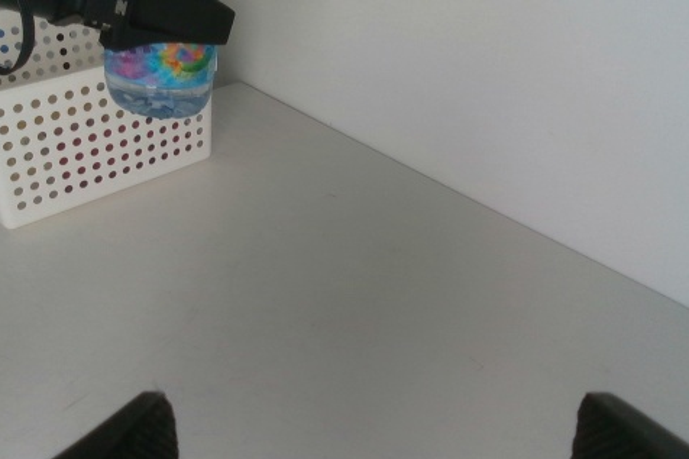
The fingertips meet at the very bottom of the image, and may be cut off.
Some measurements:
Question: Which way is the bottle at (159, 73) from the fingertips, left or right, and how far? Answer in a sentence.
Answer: The off-center distance of the bottle at (159, 73) from the gripper centerline is 11.1 centimeters left.

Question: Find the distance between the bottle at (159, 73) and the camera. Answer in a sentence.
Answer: From the viewpoint of this photo, the bottle at (159, 73) is 36.9 centimeters away.

